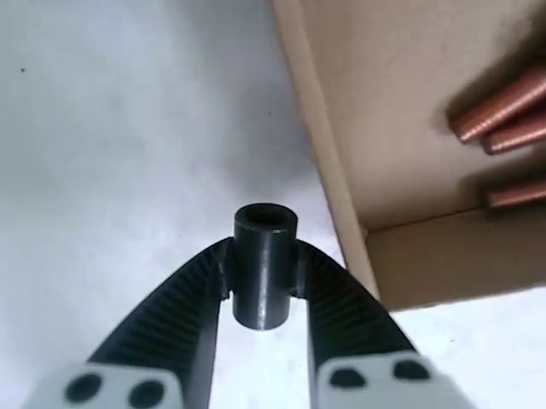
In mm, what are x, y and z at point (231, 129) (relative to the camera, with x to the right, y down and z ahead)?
(-17, -26, 134)

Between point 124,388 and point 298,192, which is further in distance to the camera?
point 298,192

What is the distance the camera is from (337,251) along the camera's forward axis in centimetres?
15.5

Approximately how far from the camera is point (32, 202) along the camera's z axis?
0.149 metres

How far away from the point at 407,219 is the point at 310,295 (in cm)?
6.3

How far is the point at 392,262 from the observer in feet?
0.430

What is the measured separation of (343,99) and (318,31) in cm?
2.2

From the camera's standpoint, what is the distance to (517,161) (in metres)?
0.135

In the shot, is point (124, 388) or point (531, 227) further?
point (531, 227)

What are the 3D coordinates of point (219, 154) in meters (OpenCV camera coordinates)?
(-0.022, -0.018, 0.138)

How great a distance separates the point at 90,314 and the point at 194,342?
0.112 metres

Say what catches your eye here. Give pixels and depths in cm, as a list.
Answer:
- black sleeve [264,277]: 11.6 cm

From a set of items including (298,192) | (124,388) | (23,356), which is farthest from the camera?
(23,356)

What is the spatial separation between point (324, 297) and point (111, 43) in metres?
0.102

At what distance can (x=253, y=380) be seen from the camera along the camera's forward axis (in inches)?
7.46

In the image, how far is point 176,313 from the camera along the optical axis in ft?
0.309

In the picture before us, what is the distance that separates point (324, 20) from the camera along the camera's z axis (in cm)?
11.7

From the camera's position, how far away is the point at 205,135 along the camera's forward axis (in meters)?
0.135
